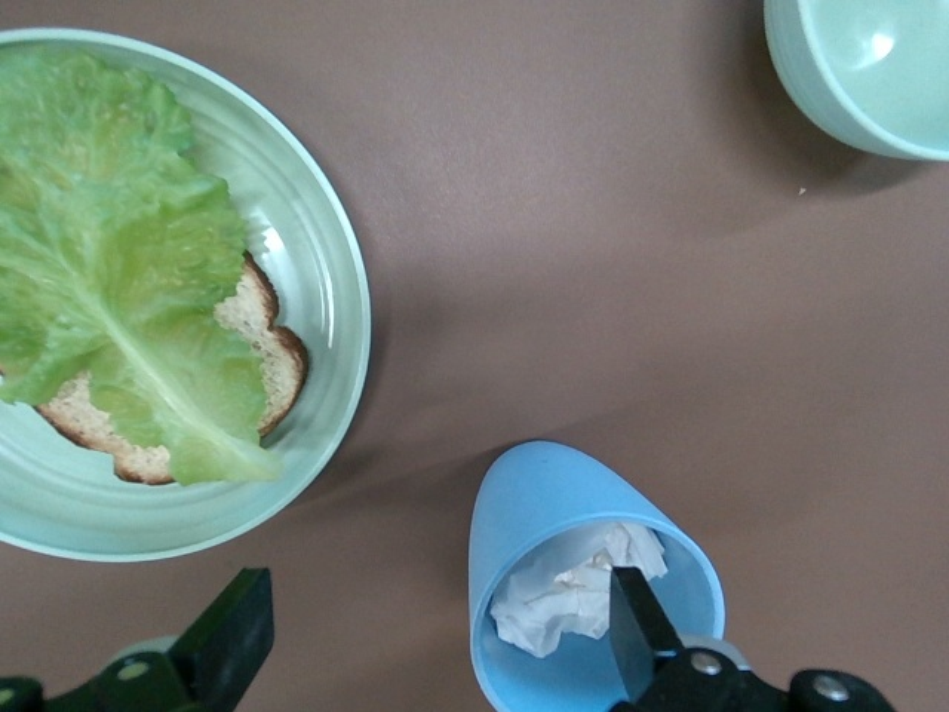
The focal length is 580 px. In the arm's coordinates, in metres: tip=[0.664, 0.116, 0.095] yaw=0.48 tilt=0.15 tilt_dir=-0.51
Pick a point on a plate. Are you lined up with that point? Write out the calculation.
Plate: pixel (67, 508)
Spot straight below the gripper: (437, 450)
Offset right in the picture ≈ -0.155 m
Offset up in the picture ≈ -0.010 m
Picture right, in the arm's axes = (cos(yaw), sin(yaw)) = (cos(0.48), sin(0.48)) = (0.887, 0.462)
Picture up, in the arm's axes = (-sin(yaw), cos(yaw)) = (-0.462, 0.887)
Move = offset right × picture right + offset up × picture up = -0.155 × (0.887, 0.462) + (-0.010) × (-0.462, 0.887) = (-0.133, -0.080) m
New position = tip + move = (0.664, 0.116) + (-0.133, -0.080) = (0.531, 0.036) m
Distance to move = √((-0.133)² + (-0.080)²) = 0.155 m
Lined up (within 0.02 m)? 0.155 ≥ 0.02, so no
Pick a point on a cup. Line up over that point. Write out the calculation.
Cup: pixel (544, 488)
Spot straight below the gripper: (437, 450)
Offset right in the picture ≈ 0.036 m
Offset up in the picture ≈ 0.011 m (as if seen from straight overhead; perspective puts the point's pixel below the landing spot)
Picture right, in the arm's axes = (cos(yaw), sin(yaw)) = (cos(0.48), sin(0.48)) = (0.887, 0.462)
Picture up, in the arm's axes = (-sin(yaw), cos(yaw)) = (-0.462, 0.887)
Move = offset right × picture right + offset up × picture up = 0.036 × (0.887, 0.462) + 0.011 × (-0.462, 0.887) = (0.027, 0.026) m
New position = tip + move = (0.664, 0.116) + (0.027, 0.026) = (0.691, 0.142) m
Distance to move = √(0.027² + 0.026²) = 0.037 m
Lined up before moving (within 0.02 m)? 0.037 ≥ 0.02, so no
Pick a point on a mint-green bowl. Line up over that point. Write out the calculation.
Mint-green bowl: pixel (862, 66)
Spot straight below the gripper: (437, 450)
Offset right in the picture ≈ 0.182 m
Offset up in the picture ≈ 0.162 m
Picture right, in the arm's axes = (cos(yaw), sin(yaw)) = (cos(0.48), sin(0.48)) = (0.887, 0.462)
Picture up, in the arm's axes = (-sin(yaw), cos(yaw)) = (-0.462, 0.887)
Move = offset right × picture right + offset up × picture up = 0.182 × (0.887, 0.462) + 0.162 × (-0.462, 0.887) = (0.087, 0.228) m
New position = tip + move = (0.664, 0.116) + (0.087, 0.228) = (0.751, 0.344) m
Distance to move = √(0.087² + 0.228²) = 0.244 m
Lined up before moving (within 0.02 m)? 0.244 ≥ 0.02, so no
